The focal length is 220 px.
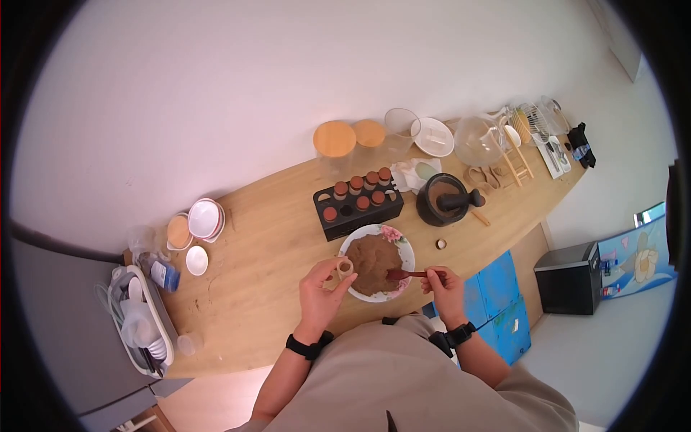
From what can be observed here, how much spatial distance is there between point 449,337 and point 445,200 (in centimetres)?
35.0

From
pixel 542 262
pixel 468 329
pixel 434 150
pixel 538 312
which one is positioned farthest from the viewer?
pixel 542 262

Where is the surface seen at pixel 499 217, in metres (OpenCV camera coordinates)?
(0.536, 0.007, 0.641)

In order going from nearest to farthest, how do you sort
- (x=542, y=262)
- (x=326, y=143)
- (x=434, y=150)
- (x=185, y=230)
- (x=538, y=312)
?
(x=326, y=143) → (x=185, y=230) → (x=434, y=150) → (x=538, y=312) → (x=542, y=262)

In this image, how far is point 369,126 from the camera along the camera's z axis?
53.5cm

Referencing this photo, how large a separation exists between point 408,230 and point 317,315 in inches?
14.23

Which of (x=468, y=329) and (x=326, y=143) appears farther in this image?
(x=326, y=143)

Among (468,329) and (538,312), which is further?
(538,312)

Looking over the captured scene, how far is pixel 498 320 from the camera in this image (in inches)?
43.78

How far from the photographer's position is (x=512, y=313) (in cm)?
112.4

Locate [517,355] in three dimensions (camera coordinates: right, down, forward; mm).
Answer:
(1321, 1080, 1043)

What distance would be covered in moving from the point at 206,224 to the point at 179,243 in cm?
12.6

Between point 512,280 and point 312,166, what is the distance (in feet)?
4.887

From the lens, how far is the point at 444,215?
56.4 centimetres

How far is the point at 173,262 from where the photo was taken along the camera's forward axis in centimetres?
54.8

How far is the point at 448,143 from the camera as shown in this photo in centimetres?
61.7

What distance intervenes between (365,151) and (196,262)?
0.596m

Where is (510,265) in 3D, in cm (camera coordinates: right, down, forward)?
(112.6, 34.3, 117.8)

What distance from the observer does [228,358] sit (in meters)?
0.485

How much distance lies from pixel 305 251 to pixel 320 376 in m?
0.351

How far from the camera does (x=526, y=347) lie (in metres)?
1.068

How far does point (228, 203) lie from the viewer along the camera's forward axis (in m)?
0.600

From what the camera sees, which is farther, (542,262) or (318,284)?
(542,262)
